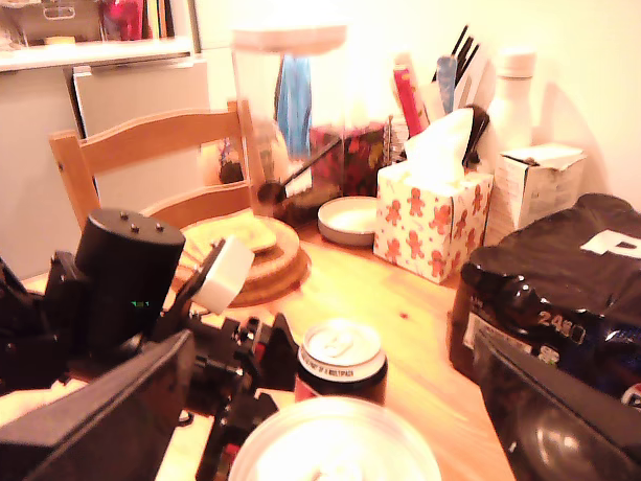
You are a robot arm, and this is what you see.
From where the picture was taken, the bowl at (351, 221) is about 0.69 metres away.
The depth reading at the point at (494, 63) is 0.63 metres.
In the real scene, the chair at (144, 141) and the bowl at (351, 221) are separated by 0.32 metres, point to point.
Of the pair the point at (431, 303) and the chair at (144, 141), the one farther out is the chair at (144, 141).
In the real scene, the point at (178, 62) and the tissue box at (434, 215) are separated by 1.31 metres, point to point.
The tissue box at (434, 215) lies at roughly 0.55 metres from the camera.
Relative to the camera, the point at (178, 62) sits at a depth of 1.58 metres.
